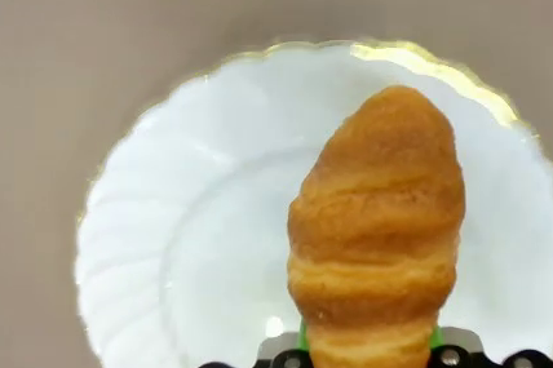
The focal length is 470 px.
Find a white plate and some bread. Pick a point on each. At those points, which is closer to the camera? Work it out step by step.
White plate: at (182, 279), depth ~ 18.9 cm
Bread: at (377, 209), depth ~ 10.1 cm
Comparison: 10.1 < 18.9
Closer to the camera: bread
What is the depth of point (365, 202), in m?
0.10
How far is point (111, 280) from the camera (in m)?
0.18
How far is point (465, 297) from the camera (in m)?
0.19
